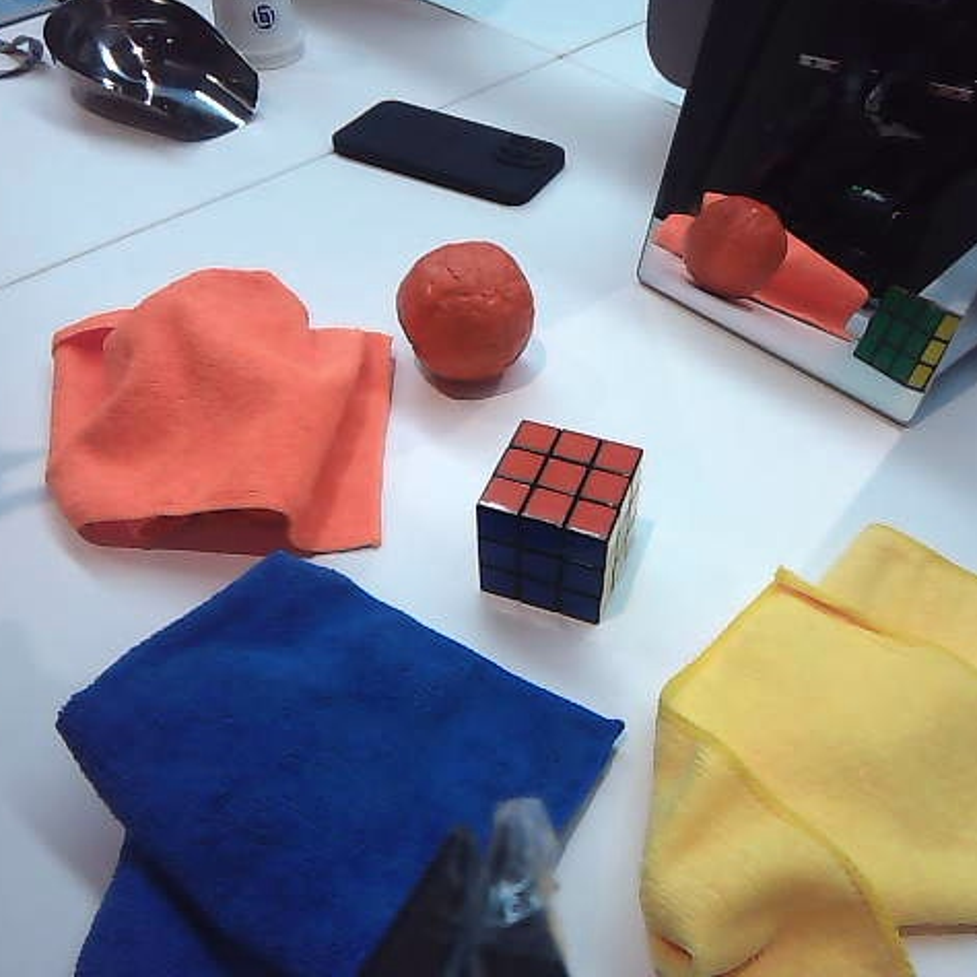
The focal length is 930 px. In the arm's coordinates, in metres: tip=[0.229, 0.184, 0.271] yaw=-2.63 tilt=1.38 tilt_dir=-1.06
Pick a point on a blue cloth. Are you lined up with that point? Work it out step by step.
Blue cloth: pixel (316, 751)
Going straight down, the gripper lands: below the image
Error right in the image: about -0.079 m
Error up in the image: about 0.135 m
Image right, in the arm's axes = (cos(yaw), sin(yaw)) = (cos(-2.63), sin(-2.63)) = (-0.872, -0.490)
Image up, in the arm's axes = (-sin(yaw), cos(yaw)) = (0.490, -0.872)
Move = error right * image right + error up * image up = -0.079 * (-0.872, -0.490) + 0.135 * (0.490, -0.872) = (0.135, -0.079) m
Target = tip + move = (0.229, 0.184) + (0.135, -0.079) = (0.364, 0.105) m
Length of the move = sqrt(0.135^2 + (-0.079)^2) = 0.156 m
Lined up (within 0.02 m)? 0.156 >= 0.02, so no
